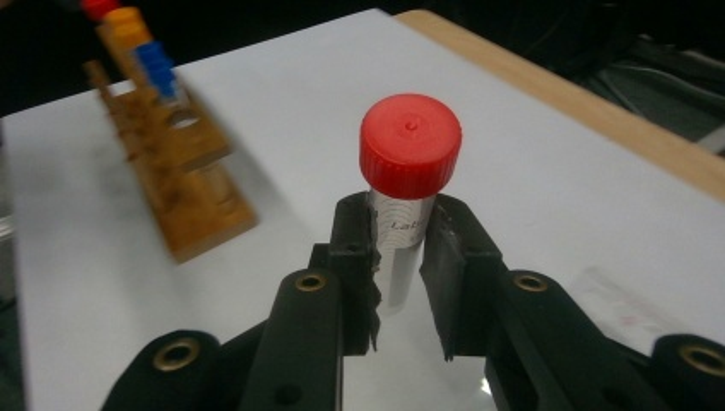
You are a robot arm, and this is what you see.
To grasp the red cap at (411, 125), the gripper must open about 16mm.
